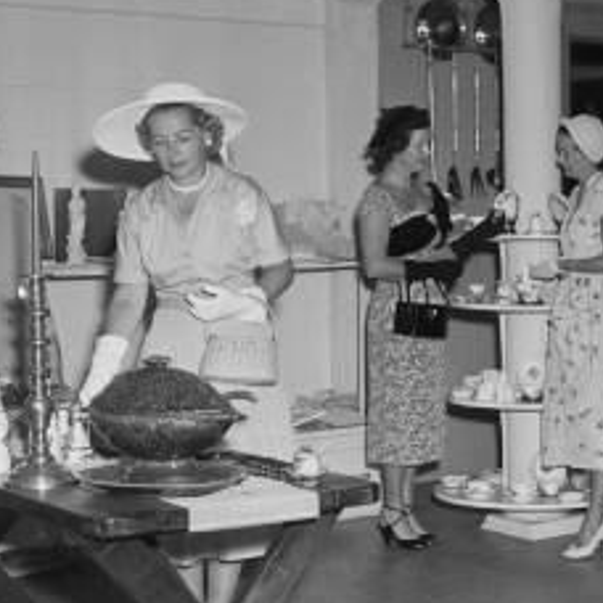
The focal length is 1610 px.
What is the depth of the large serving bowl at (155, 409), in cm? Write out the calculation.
Edge pixels: (88, 415), (241, 415)
Actual span: about 35.4 cm
Apparent span = 241 - 88 = 153 px
Distance from the camera = focal length * actual span / apparent span = 1610 * 35.4 / 153 = 372.5 cm
